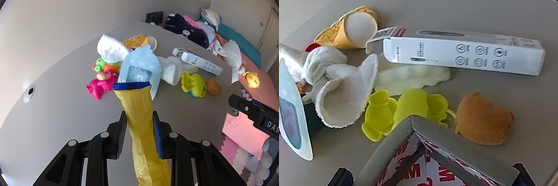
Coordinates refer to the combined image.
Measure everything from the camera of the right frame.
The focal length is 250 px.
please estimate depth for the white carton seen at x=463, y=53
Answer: 221 millimetres.
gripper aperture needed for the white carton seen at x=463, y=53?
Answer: 33 millimetres.
